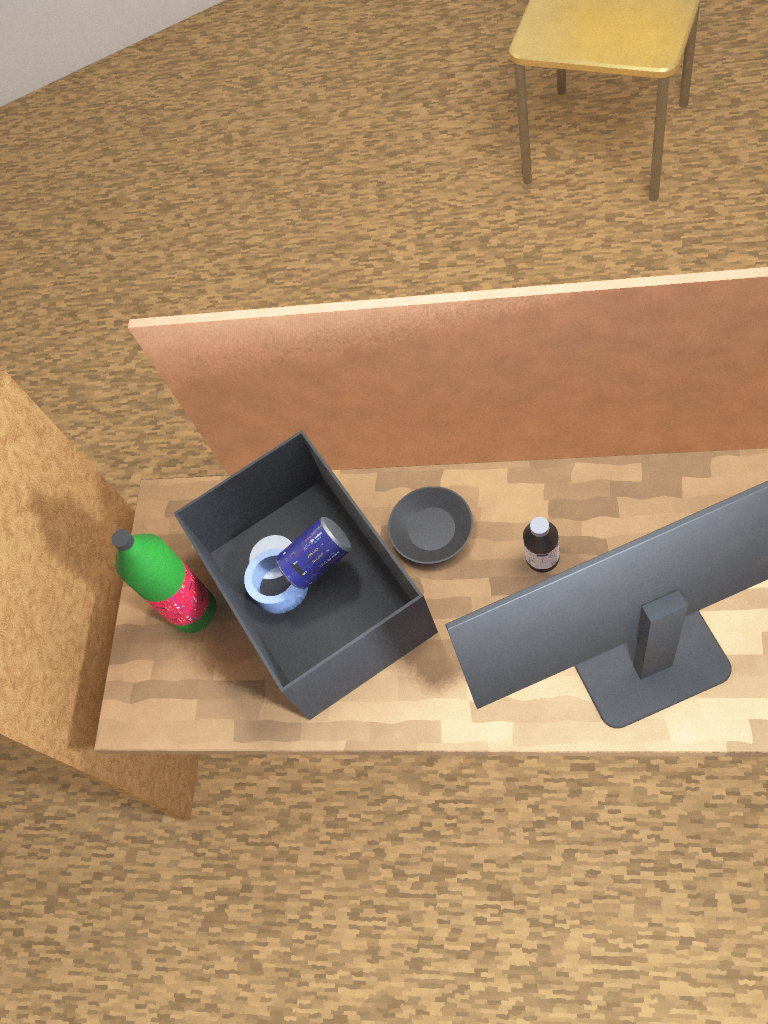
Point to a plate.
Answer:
(430,524)

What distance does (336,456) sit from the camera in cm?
232.4

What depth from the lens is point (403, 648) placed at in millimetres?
1620

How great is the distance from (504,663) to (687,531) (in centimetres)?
30.8

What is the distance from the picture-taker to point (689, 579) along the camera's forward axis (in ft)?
4.287

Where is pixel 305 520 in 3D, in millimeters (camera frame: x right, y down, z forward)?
(-144, 16, 1791)

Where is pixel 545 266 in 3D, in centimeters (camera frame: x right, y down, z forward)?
(46.4, -70.6, 281.0)

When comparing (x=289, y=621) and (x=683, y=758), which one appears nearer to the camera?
(x=289, y=621)

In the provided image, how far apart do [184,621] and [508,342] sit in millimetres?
806

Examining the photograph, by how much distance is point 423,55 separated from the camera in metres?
3.293

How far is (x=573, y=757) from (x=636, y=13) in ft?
6.212

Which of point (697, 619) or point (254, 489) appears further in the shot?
point (254, 489)

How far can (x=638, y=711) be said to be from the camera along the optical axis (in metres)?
1.525

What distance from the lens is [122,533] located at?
1.485 metres

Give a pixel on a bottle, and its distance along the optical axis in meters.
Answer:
(541, 545), 1.581 meters

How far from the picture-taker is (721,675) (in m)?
1.526

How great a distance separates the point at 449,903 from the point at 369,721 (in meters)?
0.724

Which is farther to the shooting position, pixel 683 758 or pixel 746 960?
pixel 683 758

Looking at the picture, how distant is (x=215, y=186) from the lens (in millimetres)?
3198
